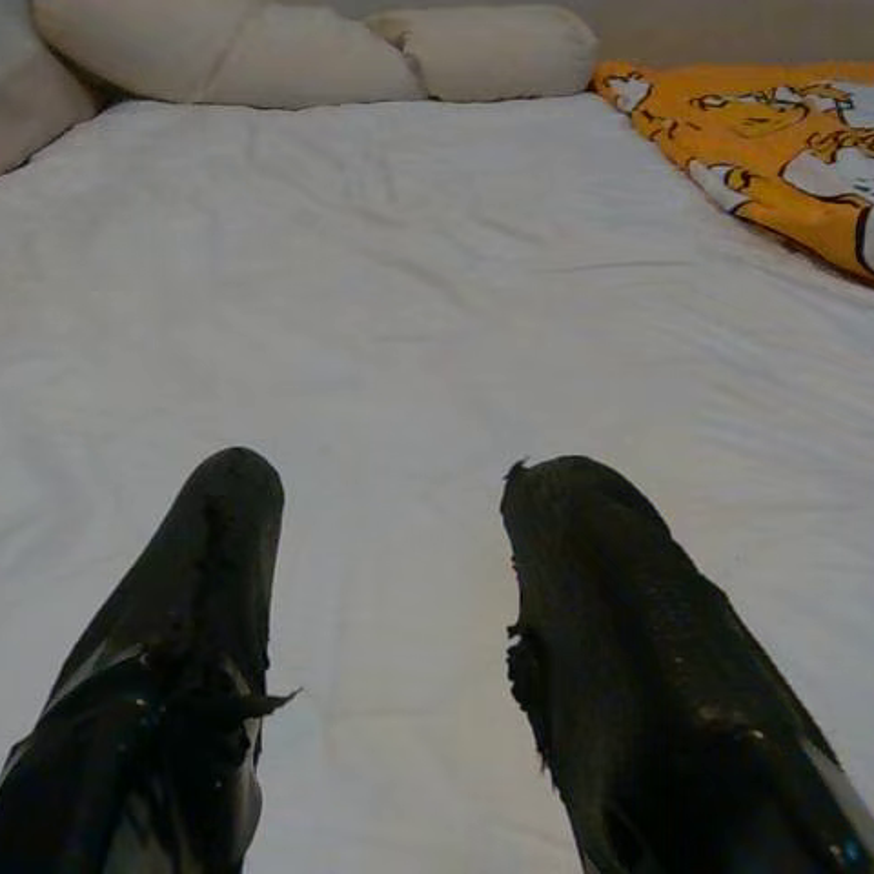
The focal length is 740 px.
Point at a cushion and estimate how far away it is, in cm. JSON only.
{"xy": [472, 53], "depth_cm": 99.9}
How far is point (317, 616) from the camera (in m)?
0.31
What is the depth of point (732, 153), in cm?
76.8
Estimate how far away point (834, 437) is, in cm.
40.8
